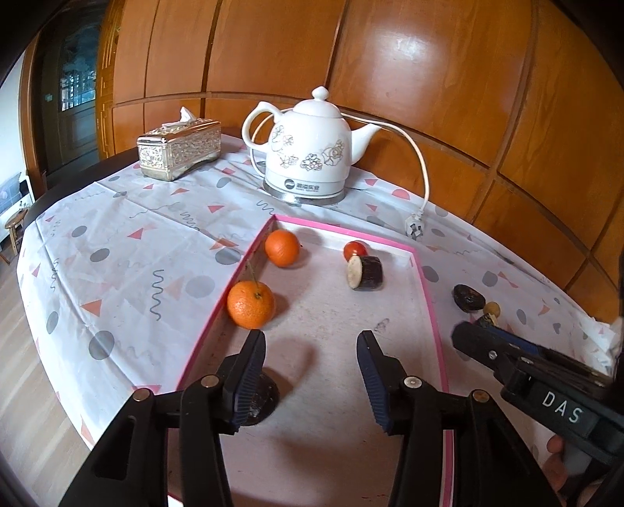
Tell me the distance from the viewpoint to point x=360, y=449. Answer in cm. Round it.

Point x=360, y=449 sits about 13 cm away.

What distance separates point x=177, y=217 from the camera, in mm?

304 mm from the camera.

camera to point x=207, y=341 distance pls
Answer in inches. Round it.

Estimated at 6 in.

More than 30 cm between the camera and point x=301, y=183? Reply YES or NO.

YES

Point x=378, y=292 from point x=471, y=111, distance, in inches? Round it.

They're about 16 in apart.

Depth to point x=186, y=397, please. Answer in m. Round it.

The camera is 0.06 m from point x=186, y=397.

